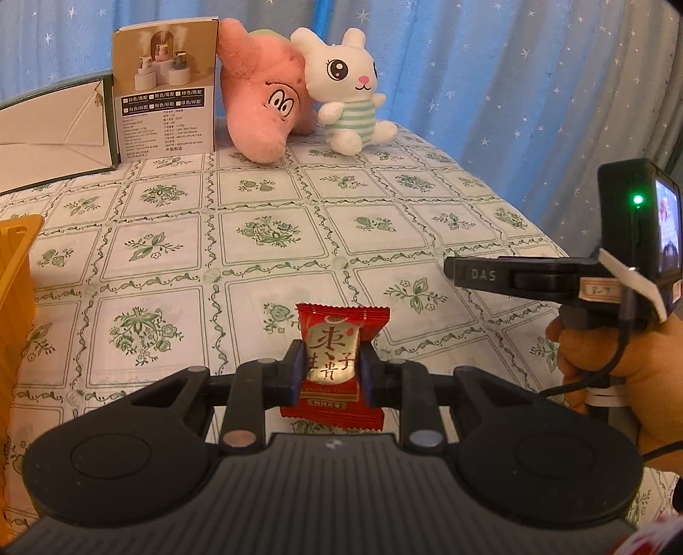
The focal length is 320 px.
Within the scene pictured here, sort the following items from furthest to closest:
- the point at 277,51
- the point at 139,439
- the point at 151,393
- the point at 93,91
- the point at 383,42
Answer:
the point at 383,42, the point at 277,51, the point at 93,91, the point at 151,393, the point at 139,439

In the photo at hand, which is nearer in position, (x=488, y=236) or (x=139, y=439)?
(x=139, y=439)

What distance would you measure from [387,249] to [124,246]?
0.23 m

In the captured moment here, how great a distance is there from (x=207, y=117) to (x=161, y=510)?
411 millimetres

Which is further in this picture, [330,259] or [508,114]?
[508,114]

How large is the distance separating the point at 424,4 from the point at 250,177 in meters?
0.55

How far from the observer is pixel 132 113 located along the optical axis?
0.990 feet

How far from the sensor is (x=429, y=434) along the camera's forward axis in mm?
61

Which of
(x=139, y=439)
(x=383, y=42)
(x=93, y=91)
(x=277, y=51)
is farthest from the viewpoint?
(x=383, y=42)

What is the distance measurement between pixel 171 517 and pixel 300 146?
1.452ft

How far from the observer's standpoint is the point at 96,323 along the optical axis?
17.3 cm

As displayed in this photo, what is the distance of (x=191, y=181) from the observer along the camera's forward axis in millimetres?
317

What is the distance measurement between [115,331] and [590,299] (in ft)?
0.95

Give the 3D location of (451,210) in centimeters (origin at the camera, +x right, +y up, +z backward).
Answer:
(13.9, 7.1, -35.3)

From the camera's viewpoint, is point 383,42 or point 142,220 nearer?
point 142,220

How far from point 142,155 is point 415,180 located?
0.36 metres

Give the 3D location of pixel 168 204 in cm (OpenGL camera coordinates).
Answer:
(-16.3, 6.5, -28.1)

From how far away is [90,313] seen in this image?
0.18 m

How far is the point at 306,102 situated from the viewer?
400 millimetres

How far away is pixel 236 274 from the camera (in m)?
0.23

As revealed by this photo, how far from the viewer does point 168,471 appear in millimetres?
46

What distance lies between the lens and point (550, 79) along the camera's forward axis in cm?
54.0

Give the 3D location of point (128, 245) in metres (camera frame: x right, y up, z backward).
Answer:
(-0.175, 0.021, -0.230)
